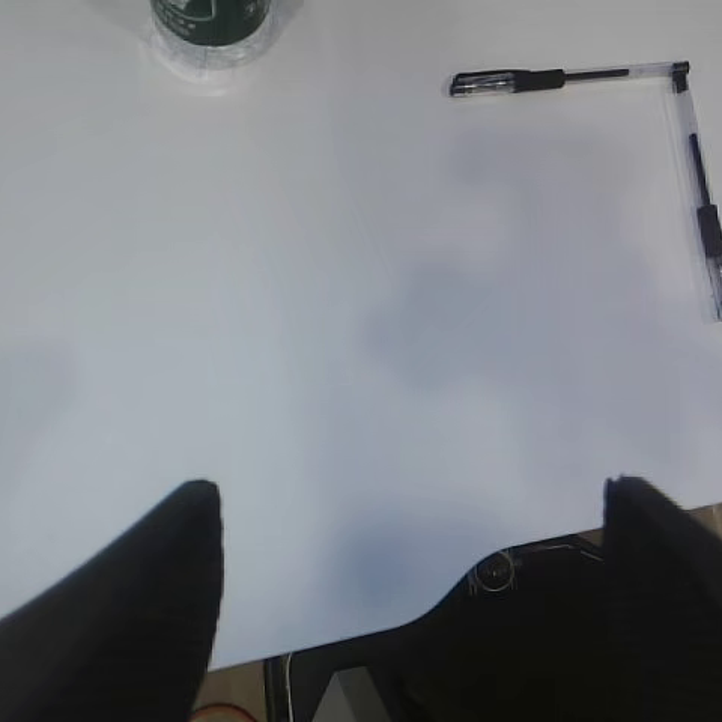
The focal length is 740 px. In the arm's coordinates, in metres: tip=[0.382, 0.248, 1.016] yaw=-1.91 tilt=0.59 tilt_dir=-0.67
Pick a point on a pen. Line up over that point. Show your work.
Pen: at (488, 81)
Spot straight below the gripper: (297, 495)
Offset right in the image ≈ 0.098 m
Offset up in the image ≈ 0.225 m
Image right, in the arm's axes = (cos(yaw), sin(yaw)) = (cos(-1.91), sin(-1.91)) = (-0.333, -0.943)
Image up, in the arm's axes = (-sin(yaw), cos(yaw)) = (0.943, -0.333)
Move = offset right * image right + offset up * image up = 0.098 * (-0.333, -0.943) + 0.225 * (0.943, -0.333) = (0.180, -0.167) m
New position = tip + move = (0.382, 0.248) + (0.180, -0.167) = (0.562, 0.081) m
Length of the move = sqrt(0.180^2 + (-0.167)^2) = 0.246 m
Lined up before moving (within 0.02 m)? 0.246 >= 0.02, so no
